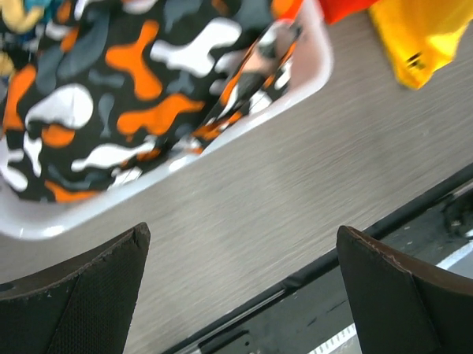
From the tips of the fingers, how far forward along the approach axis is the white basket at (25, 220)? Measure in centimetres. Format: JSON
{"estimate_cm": 5.4}
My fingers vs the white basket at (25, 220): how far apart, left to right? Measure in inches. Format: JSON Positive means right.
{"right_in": -6.8}
